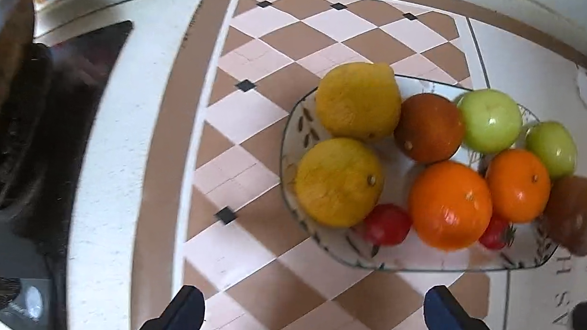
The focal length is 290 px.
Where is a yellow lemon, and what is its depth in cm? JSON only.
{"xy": [340, 179], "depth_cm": 17.0}
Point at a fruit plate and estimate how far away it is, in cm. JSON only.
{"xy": [531, 248], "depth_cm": 21.1}
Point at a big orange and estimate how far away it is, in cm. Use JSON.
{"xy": [449, 198], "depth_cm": 17.8}
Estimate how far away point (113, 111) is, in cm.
24.7
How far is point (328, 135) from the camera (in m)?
0.23
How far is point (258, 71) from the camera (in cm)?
25.6
